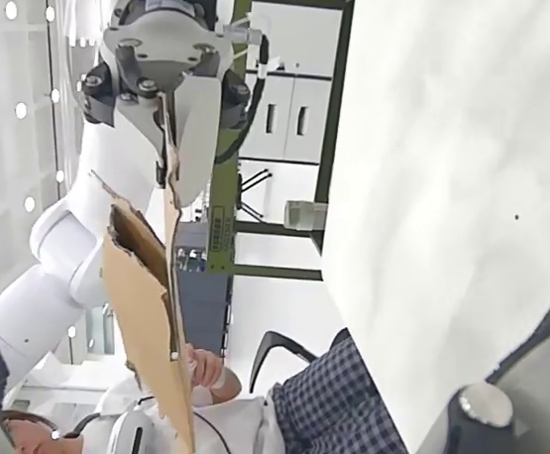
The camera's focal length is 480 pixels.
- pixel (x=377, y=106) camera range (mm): 524
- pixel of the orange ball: not found
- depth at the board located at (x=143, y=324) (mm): 235
